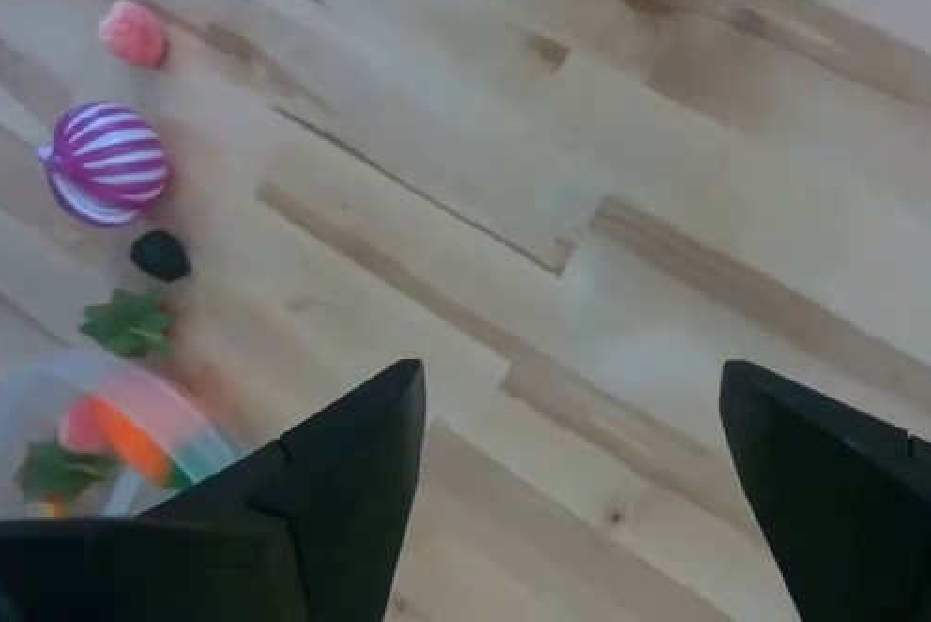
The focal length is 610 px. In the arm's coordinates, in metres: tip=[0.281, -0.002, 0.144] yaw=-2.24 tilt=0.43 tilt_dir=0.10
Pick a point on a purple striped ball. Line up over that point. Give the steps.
Purple striped ball: at (109, 156)
Spot straight below the gripper: (670, 306)
Offset right in the image ≈ -0.246 m
Offset up in the image ≈ 0.066 m
Image right, in the arm's axes = (cos(yaw), sin(yaw)) = (cos(-2.24), sin(-2.24)) = (-0.620, -0.784)
Image up, in the arm's axes = (-sin(yaw), cos(yaw)) = (0.784, -0.620)
Move = offset right × image right + offset up × image up = -0.246 × (-0.620, -0.784) + 0.066 × (0.784, -0.620) = (0.204, 0.152) m
Goal = tip + move = (0.281, -0.002) + (0.204, 0.152) = (0.485, 0.150) m
Distance to move = √(0.204² + 0.152²) = 0.254 m
Lined up already (within 0.02 m)? 0.254 ≥ 0.02, so no
